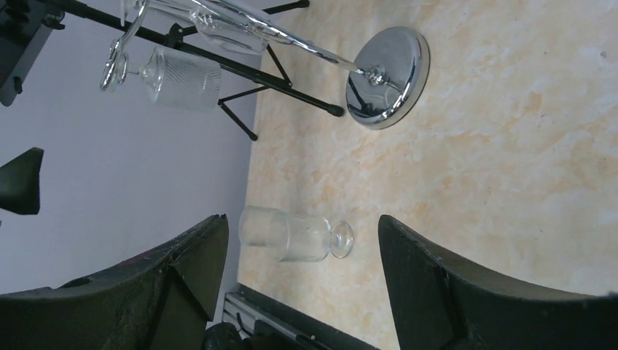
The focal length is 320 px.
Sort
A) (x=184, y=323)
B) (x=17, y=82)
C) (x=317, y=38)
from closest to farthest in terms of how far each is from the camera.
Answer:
(x=184, y=323)
(x=17, y=82)
(x=317, y=38)

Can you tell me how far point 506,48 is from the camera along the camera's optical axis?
0.325 m

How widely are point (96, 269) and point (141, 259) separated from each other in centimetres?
74.7

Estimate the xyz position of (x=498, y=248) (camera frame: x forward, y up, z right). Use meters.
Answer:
(0.302, -0.069, 0.182)

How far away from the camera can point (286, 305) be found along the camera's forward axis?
606mm

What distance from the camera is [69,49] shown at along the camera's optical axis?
0.695m

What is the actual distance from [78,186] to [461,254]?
75.2cm

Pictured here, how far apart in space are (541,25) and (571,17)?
0.023 meters

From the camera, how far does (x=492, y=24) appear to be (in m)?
0.343

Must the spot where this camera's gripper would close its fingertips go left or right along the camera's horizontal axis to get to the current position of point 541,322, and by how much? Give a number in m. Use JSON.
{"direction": "right", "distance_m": 0.039}

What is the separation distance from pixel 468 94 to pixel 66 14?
847mm

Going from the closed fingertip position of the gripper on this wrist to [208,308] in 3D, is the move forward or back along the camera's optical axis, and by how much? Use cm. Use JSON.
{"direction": "back", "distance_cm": 3.2}

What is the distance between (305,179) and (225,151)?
356 millimetres

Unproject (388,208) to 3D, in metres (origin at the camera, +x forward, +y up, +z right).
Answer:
(0.424, -0.042, 0.107)

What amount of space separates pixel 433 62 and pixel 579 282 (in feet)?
0.928

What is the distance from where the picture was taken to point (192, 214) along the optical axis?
31.80 inches

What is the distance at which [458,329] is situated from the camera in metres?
0.070

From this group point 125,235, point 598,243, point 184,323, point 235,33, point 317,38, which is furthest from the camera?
point 125,235

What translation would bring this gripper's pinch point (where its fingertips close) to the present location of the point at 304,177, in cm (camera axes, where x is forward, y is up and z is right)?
(46.2, 2.0, -0.4)

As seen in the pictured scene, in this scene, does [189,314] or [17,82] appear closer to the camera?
[189,314]

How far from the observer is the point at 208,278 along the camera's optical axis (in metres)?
0.118

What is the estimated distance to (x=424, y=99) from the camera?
40.3cm

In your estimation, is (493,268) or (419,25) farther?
(419,25)

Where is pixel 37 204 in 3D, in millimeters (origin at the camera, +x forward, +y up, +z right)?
(367, -32, -321)

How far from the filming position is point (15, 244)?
0.613 meters

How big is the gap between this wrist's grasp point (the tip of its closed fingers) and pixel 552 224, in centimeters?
24.5
